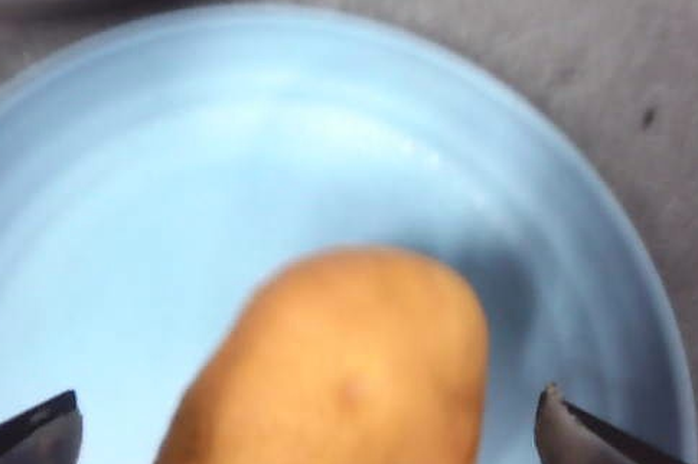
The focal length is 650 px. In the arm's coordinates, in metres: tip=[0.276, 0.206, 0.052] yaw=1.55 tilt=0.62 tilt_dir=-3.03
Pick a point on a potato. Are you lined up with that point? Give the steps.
Potato: at (329, 431)
Where the gripper would land if it went straight down: (311, 408)
Offset right in the picture ~ 0.005 m
Offset up in the picture ~ -0.005 m
Picture right, in the arm's axes = (cos(yaw), sin(yaw)) = (cos(1.55), sin(1.55)) = (0.021, 1.000)
Picture up, in the arm's axes = (-sin(yaw), cos(yaw)) = (-1.000, 0.021)
Move = offset right * picture right + offset up * picture up = 0.005 * (0.021, 1.000) + (-0.005) * (-1.000, 0.021) = (0.005, 0.005) m
Goal = tip + move = (0.276, 0.206) + (0.005, 0.005) = (0.281, 0.211) m
Length of the move = sqrt(0.005**2 + 0.005**2) = 0.007 m
Lined up (within 0.02 m)? 0.007 < 0.02, so yes
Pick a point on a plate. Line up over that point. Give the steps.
Plate: at (129, 199)
Where the gripper would land if it went straight down: (311, 408)
Offset right in the picture ~ -0.053 m
Offset up in the picture ~ 0.057 m
Picture right, in the arm's axes = (cos(yaw), sin(yaw)) = (cos(1.55), sin(1.55)) = (0.021, 1.000)
Picture up, in the arm's axes = (-sin(yaw), cos(yaw)) = (-1.000, 0.021)
Move = offset right * picture right + offset up * picture up = -0.053 * (0.021, 1.000) + 0.057 * (-1.000, 0.021) = (-0.058, -0.052) m
Goal = tip + move = (0.276, 0.206) + (-0.058, -0.052) = (0.218, 0.154) m
Length of the move = sqrt((-0.058)**2 + (-0.052)**2) = 0.078 m
Lined up already (within 0.02 m)? 0.078 >= 0.02, so no
